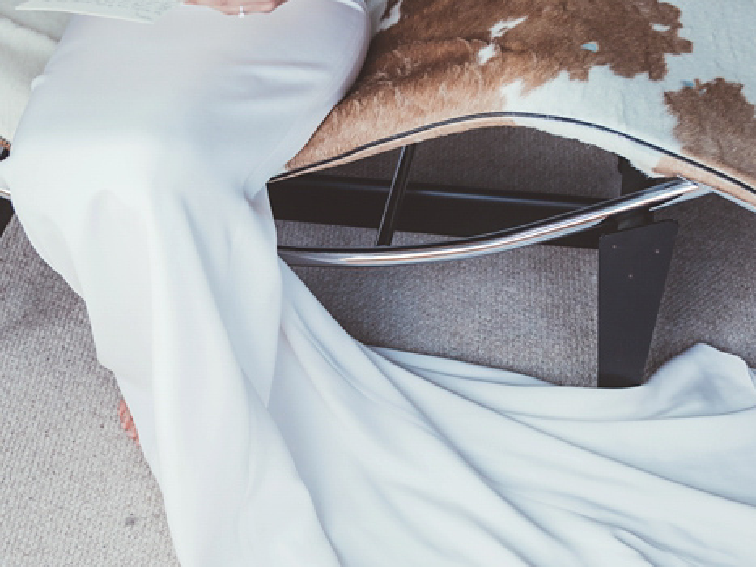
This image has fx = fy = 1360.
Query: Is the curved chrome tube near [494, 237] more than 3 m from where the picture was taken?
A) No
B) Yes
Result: A
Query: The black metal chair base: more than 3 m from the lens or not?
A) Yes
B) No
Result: B
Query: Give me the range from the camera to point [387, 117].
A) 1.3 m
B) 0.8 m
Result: A
